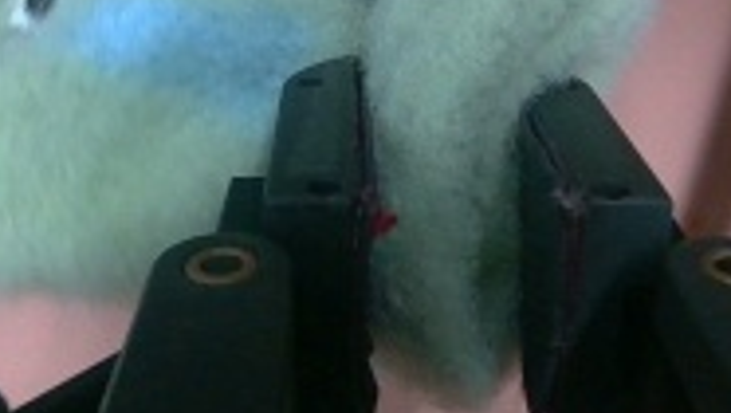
Find the depth of the spot at (662, 285). Report lengths in cm. Tell me briefly. About 7.2 cm.
Find the depth of the spot at (332, 253). Report lengths in cm. Tell me briefly. About 7.2 cm.
Find the depth of the spot at (685, 57). Report lengths in cm. Tell me briefly. About 15.2 cm.
Find the depth of the spot at (430, 245). Report lengths in cm. Tell me briefly. About 8.8 cm.
Find the depth of the spot at (84, 139). Report lengths in cm. Tell me briefly. About 8.2 cm.
Find the depth of the spot at (112, 391). Report lengths in cm. Tell me briefly. About 5.6 cm.
